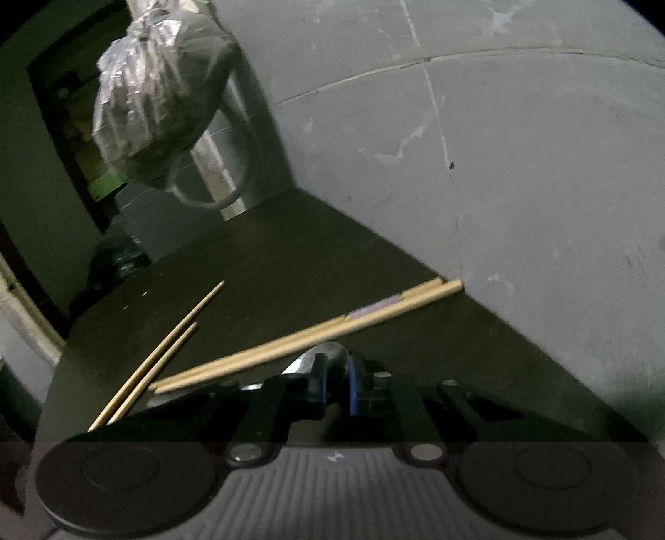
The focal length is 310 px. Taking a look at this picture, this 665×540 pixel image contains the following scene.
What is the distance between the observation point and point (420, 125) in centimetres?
14.7

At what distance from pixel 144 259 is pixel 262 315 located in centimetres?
152.9

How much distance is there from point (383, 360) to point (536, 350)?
0.287ft

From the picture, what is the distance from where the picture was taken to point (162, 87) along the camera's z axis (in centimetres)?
28.9

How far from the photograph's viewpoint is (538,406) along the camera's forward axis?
116 millimetres

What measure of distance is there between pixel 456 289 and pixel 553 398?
9.6cm

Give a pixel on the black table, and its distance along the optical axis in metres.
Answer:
(291, 258), 0.299 metres

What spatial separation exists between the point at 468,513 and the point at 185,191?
633 millimetres

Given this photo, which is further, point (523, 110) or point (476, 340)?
point (476, 340)

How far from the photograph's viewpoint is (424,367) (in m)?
0.159

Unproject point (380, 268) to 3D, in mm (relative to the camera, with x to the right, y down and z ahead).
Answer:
(34, -16, 240)

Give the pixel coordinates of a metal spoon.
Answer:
[333, 355]

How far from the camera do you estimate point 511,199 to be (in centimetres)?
11.9

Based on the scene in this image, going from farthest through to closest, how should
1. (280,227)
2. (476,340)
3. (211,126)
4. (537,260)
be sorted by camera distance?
(211,126)
(280,227)
(476,340)
(537,260)

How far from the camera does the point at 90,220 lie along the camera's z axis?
1398 millimetres

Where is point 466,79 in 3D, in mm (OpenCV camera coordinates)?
(55, -88, 99)

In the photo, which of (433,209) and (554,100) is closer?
(554,100)

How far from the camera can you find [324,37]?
163 mm

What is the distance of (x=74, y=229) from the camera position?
133.0 centimetres
